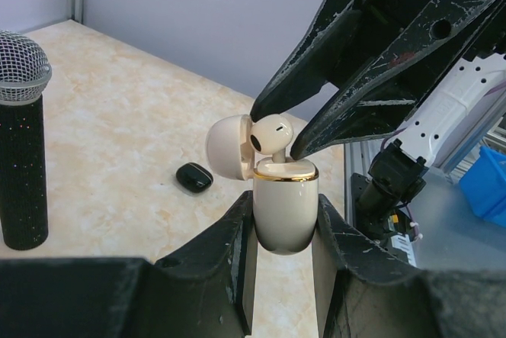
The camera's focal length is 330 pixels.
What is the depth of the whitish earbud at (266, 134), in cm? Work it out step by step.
True size ≈ 1.6 cm
Edge pixels: (251, 129), (289, 142)
Apparent size = sqrt((289 - 251)^2 + (142 - 129)^2) = 40 px
Depth = focal length * true size / apparent size = 330 * 1.6 / 40 = 13.2 cm
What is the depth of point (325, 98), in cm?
84.4
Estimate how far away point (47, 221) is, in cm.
35.6
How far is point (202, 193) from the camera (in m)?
0.507
